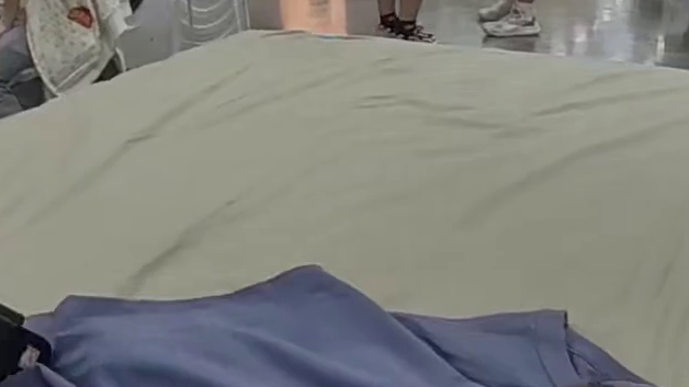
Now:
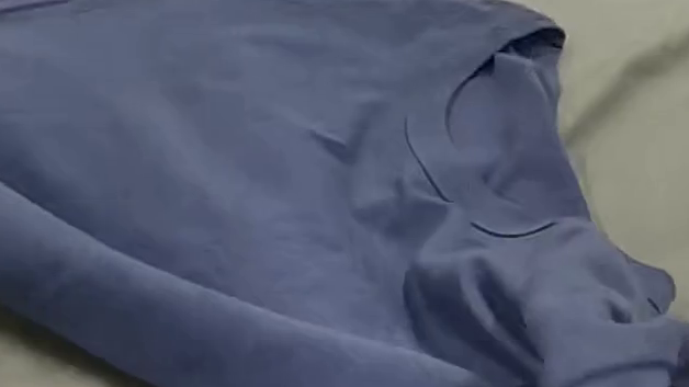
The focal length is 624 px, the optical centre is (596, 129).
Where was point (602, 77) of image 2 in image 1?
out of view
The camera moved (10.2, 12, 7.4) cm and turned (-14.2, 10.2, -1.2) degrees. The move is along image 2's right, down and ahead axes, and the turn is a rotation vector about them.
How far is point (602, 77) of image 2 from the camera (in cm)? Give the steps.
Match in image 1: out of view, so can't triangulate
Estimated depth ≈ 34.0 cm
